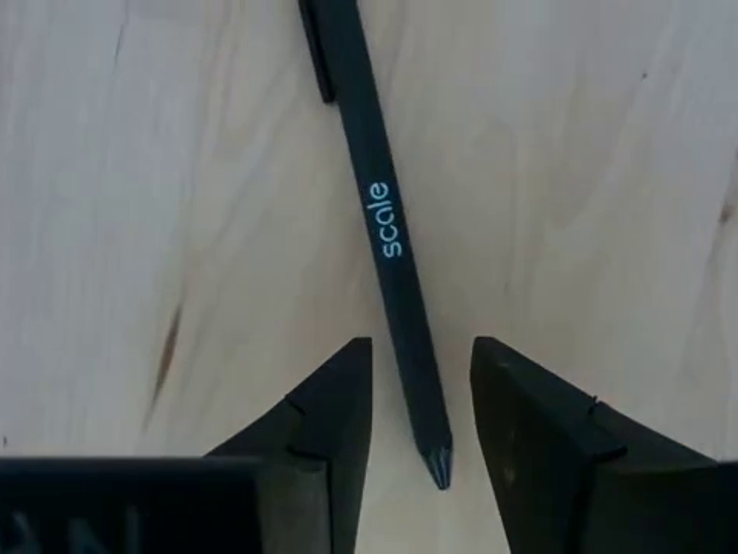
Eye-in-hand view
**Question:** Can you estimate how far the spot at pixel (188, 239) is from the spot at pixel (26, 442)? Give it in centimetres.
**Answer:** Around 6.9 cm.

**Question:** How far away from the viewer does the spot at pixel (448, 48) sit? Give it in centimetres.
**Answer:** Close to 12.6 cm.

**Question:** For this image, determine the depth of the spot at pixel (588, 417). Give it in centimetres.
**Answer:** It's about 6.9 cm away.

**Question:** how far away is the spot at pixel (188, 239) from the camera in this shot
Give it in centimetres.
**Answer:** Roughly 12.8 cm.

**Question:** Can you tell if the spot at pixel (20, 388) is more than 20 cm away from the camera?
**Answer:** no

